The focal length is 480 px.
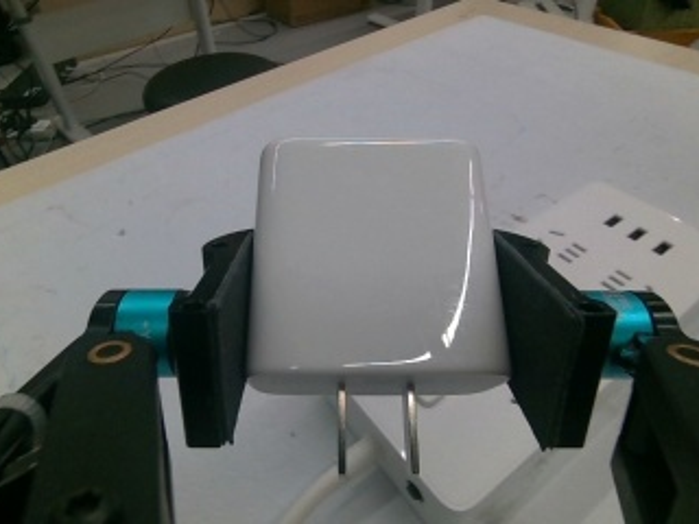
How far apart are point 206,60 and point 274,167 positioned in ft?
3.73

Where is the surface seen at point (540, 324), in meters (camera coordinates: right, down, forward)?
(0.028, 0.009, 0.072)

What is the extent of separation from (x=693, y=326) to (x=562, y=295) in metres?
0.25

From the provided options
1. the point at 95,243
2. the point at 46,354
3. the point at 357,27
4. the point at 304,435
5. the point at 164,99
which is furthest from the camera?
the point at 357,27

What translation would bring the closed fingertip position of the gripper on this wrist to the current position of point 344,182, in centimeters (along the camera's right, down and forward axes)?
(-0.5, -2.2, -2.5)

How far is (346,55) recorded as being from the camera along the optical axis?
553mm

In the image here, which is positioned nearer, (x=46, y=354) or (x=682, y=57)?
(x=46, y=354)

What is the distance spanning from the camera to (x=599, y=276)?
24.6 cm

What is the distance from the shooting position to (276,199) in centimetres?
8.7

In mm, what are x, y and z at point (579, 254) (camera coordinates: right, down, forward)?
(122, -4, 257)

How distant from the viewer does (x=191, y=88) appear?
979 mm

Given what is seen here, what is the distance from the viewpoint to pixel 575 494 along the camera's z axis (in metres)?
0.20

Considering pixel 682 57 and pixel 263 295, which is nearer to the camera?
pixel 263 295

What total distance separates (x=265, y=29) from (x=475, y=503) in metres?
2.73

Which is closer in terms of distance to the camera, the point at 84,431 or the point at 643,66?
the point at 84,431

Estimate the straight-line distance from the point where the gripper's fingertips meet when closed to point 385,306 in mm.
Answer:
35

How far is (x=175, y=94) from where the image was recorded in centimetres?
96.6

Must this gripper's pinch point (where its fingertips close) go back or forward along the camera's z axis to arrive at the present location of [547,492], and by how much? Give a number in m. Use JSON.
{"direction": "forward", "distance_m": 0.086}

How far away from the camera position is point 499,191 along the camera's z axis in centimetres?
34.7

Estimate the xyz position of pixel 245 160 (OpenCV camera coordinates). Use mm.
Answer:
(-84, -82, 380)

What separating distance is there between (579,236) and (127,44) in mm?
2534

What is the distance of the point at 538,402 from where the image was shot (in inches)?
2.91

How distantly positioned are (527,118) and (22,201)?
41.7 cm

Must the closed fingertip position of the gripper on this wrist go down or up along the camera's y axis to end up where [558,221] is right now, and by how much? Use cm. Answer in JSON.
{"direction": "up", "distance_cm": 3.1}

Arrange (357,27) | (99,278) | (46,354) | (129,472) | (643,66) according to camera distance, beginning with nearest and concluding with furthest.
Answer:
(129,472) → (46,354) → (99,278) → (643,66) → (357,27)

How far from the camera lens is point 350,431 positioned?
0.694 ft
